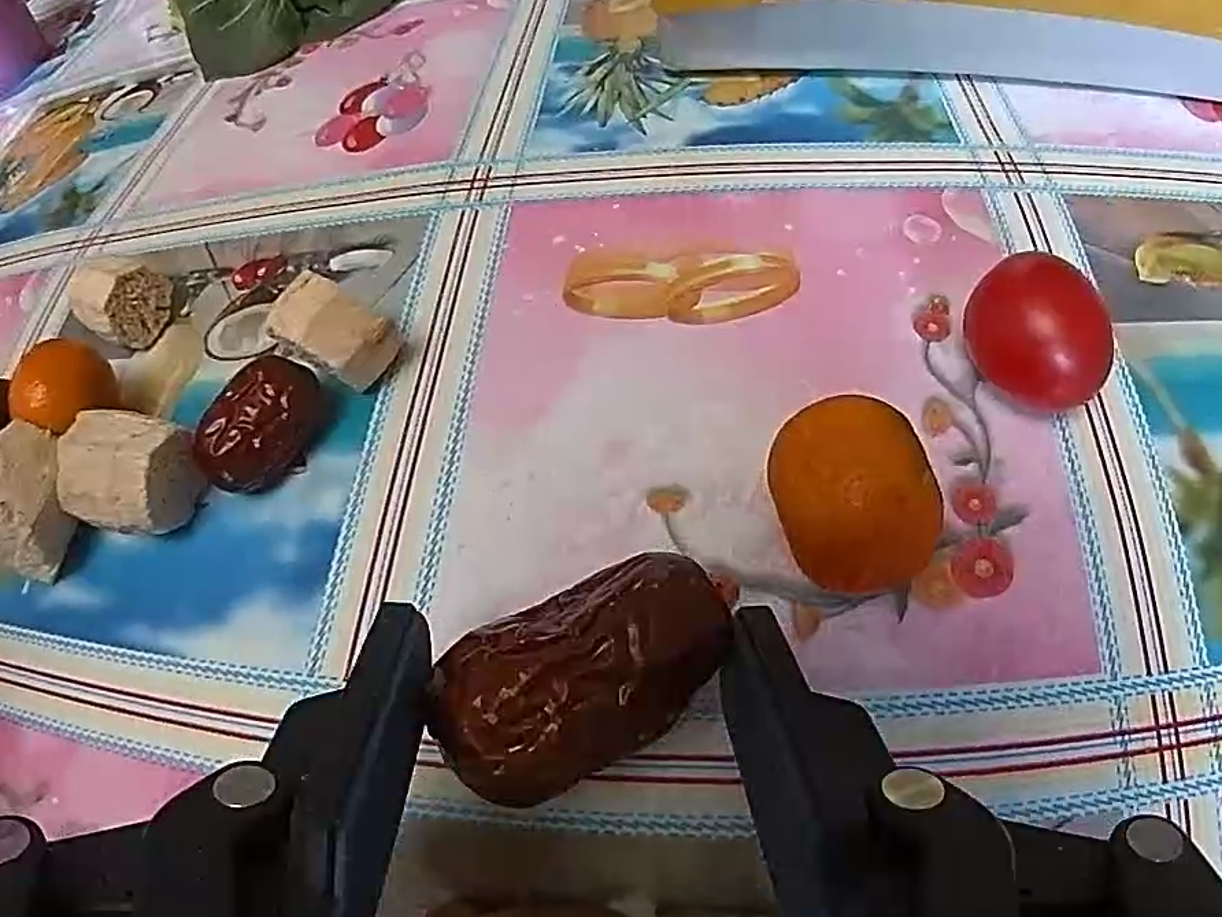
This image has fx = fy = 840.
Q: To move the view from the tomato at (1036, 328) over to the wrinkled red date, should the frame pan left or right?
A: Left
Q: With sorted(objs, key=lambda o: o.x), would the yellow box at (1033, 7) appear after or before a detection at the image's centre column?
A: After
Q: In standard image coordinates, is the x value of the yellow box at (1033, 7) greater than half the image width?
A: Yes
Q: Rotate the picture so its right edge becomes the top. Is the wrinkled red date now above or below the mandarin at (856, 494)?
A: Below
